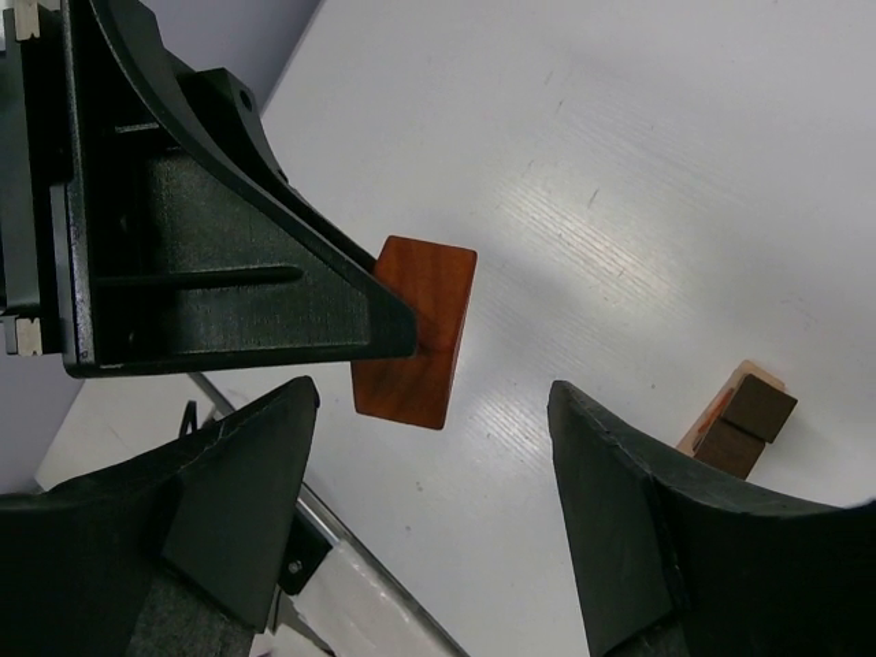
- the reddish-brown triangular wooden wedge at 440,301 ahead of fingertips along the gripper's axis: 2.7 centimetres
